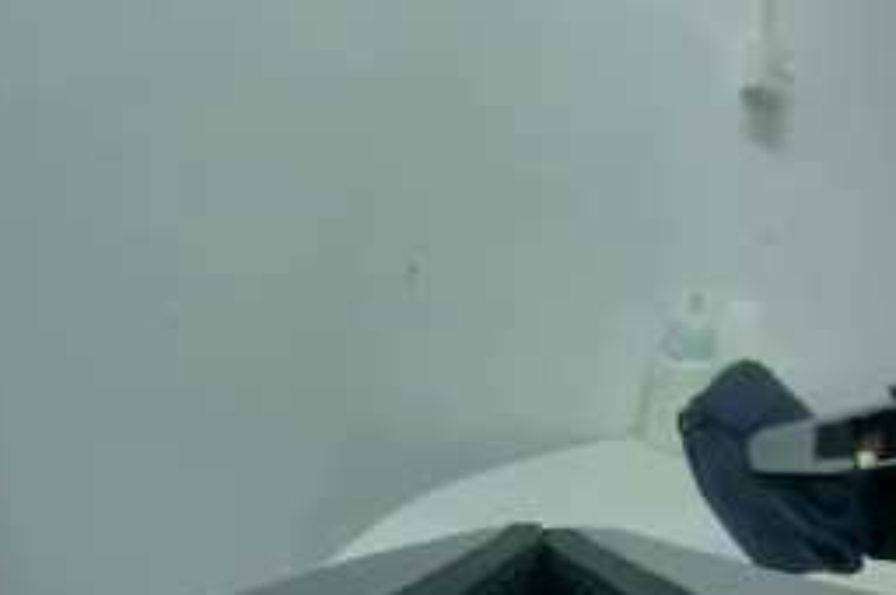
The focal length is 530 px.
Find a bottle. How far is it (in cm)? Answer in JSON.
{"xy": [680, 369], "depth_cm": 67.5}
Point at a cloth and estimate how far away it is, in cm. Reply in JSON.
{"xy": [789, 526], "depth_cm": 28.3}
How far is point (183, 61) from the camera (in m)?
0.446
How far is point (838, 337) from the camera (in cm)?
96.3
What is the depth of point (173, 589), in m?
0.463
